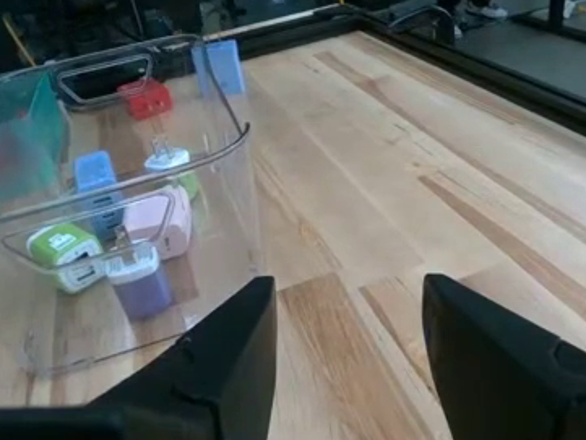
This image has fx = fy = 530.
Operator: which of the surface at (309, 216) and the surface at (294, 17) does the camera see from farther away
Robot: the surface at (294, 17)
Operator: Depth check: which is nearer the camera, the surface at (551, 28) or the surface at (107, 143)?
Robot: the surface at (107, 143)
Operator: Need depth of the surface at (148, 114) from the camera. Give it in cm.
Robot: about 60.9 centimetres
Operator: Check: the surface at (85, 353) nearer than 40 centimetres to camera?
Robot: yes
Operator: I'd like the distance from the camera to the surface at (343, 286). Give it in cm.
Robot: about 31.7 centimetres
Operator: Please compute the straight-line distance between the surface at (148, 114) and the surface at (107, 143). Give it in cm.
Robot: about 7.0 centimetres
